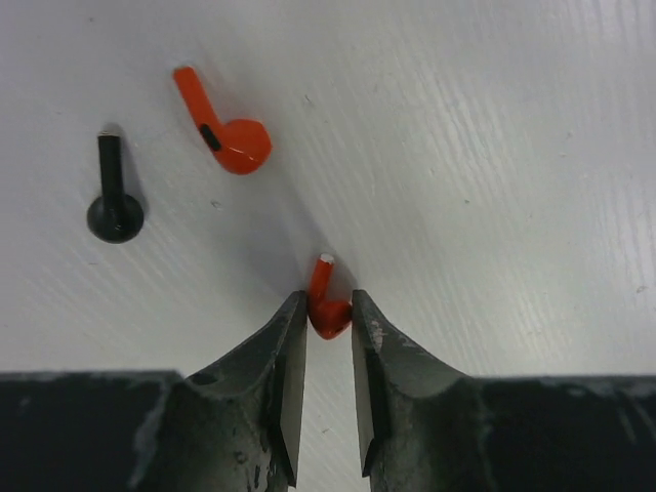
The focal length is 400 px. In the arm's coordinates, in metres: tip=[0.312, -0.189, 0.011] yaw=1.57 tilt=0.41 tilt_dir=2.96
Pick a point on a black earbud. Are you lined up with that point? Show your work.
Black earbud: pixel (115, 215)
Spot straight below the gripper: (327, 296)
Error right in the picture ≈ -0.063 m
Error up in the picture ≈ 0.040 m
Picture right, in the arm's axes = (cos(yaw), sin(yaw)) = (cos(1.57), sin(1.57)) = (0.001, 1.000)
Picture up, in the arm's axes = (-sin(yaw), cos(yaw)) = (-1.000, 0.001)
Move = error right * picture right + error up * picture up = -0.063 * (0.001, 1.000) + 0.040 * (-1.000, 0.001) = (-0.040, -0.063) m
New position = tip + move = (0.312, -0.189) + (-0.040, -0.063) = (0.272, -0.252) m
Length of the move = sqrt((-0.040)^2 + (-0.063)^2) = 0.075 m
Lined up (within 0.02 m)? 0.075 >= 0.02, so no
